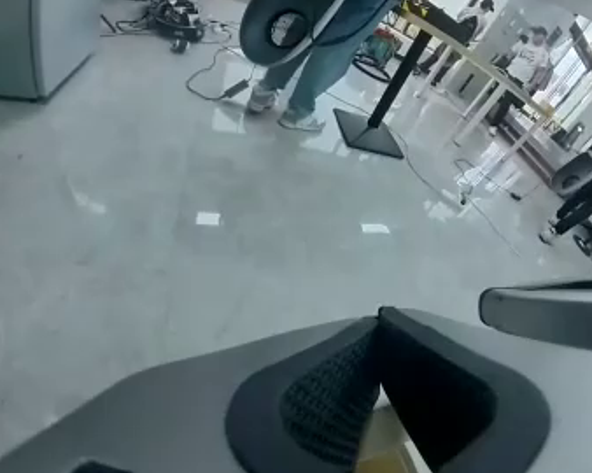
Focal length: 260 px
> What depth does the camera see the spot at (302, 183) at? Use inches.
approx. 41 in
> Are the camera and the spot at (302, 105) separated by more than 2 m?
no
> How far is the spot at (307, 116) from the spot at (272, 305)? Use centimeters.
approx. 87 cm
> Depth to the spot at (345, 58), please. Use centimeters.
approx. 92 cm
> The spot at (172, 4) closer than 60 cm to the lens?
no
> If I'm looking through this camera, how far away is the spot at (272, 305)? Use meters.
approx. 0.74 m
